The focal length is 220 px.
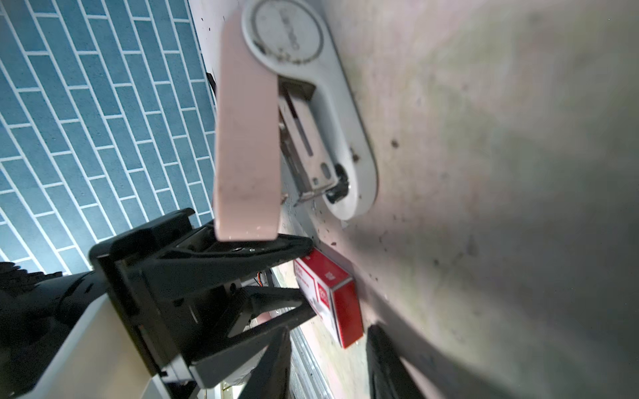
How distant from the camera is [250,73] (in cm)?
6.1

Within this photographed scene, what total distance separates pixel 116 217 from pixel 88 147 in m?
0.17

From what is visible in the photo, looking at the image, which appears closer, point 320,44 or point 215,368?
point 320,44

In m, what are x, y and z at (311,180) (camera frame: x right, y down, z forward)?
(-0.004, -0.008, 0.067)

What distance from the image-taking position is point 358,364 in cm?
12.4

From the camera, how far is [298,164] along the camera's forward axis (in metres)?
0.07

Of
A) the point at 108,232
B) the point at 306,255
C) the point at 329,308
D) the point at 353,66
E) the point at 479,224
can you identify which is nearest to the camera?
the point at 479,224

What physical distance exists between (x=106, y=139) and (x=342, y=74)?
74.4 centimetres

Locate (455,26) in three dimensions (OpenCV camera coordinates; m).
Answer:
(0.023, -0.029, 0.039)

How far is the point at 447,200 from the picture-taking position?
49mm

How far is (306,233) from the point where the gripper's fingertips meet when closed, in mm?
65

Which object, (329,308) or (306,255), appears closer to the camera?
(329,308)

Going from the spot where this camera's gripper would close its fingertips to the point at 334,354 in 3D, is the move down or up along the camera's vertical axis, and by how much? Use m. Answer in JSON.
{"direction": "down", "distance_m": 0.049}

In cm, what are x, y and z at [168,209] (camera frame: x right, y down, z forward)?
(-46.1, 0.4, 66.4)

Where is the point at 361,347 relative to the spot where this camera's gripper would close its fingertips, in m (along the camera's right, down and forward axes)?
(0.019, 0.015, 0.019)

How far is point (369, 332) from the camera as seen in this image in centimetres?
8.9

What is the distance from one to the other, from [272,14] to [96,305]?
0.13 meters

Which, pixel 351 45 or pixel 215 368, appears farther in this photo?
pixel 215 368

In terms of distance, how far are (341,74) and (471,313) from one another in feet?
0.22

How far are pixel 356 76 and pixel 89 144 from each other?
0.76 metres

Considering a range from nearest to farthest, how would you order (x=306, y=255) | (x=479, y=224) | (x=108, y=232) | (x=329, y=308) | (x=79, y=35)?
(x=479, y=224), (x=329, y=308), (x=306, y=255), (x=79, y=35), (x=108, y=232)

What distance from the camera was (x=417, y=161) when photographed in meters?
0.05

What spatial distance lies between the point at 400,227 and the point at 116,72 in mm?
762

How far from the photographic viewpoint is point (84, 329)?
3.48 inches

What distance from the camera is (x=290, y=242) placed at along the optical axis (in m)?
0.12

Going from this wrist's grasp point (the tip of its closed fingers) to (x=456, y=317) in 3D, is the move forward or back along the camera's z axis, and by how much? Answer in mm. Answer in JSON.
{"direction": "back", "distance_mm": 40}

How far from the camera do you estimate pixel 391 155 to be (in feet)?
0.20
